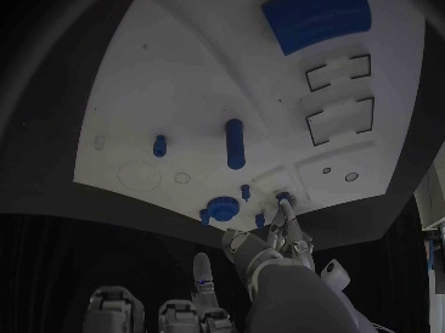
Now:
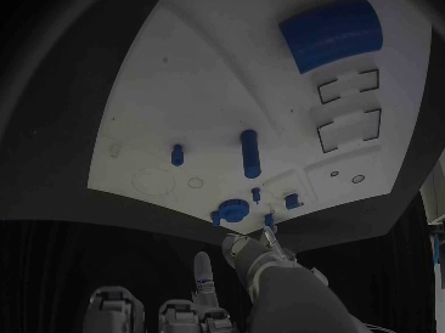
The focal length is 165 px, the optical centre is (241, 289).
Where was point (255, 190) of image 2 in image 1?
[245, 187]
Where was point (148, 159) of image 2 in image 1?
[133, 152]
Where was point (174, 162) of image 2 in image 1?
[156, 153]
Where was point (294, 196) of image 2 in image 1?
[286, 194]
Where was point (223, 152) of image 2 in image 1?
[208, 144]
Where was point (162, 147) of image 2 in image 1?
[145, 138]
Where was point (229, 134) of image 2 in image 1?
[213, 124]
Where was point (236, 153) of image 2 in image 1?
[221, 145]
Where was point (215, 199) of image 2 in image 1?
[203, 196]
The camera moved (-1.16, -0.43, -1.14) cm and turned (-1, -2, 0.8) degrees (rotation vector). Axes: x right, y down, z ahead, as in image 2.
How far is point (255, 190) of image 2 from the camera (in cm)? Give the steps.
Match in image 1: (245, 187)
Lens distortion: too large to triangulate
Depth ≈ 25.6 cm
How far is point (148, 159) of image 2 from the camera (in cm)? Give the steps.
Match in image 1: (133, 152)
Lens distortion: too large to triangulate
Depth ≈ 15.7 cm
